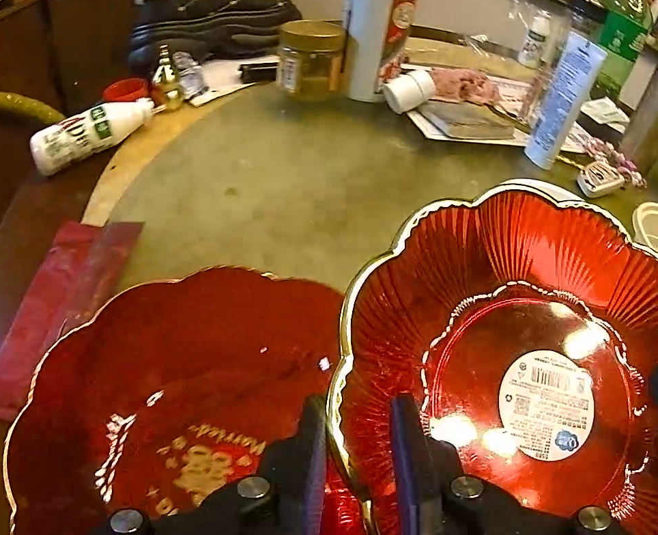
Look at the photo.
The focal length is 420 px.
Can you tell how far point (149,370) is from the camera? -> Roughly 7.8 in from the viewpoint.
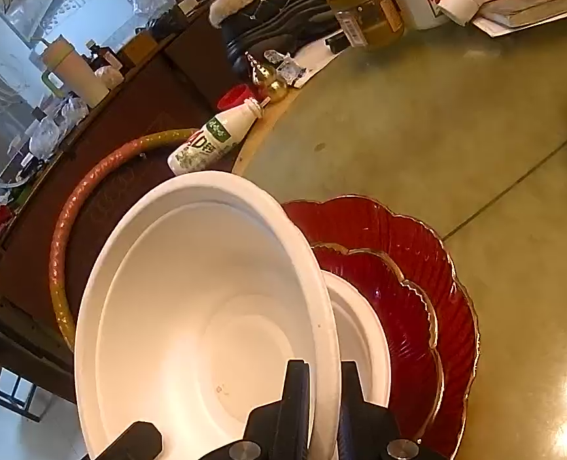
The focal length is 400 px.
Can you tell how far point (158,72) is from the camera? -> Roughly 48.8 in from the viewpoint.
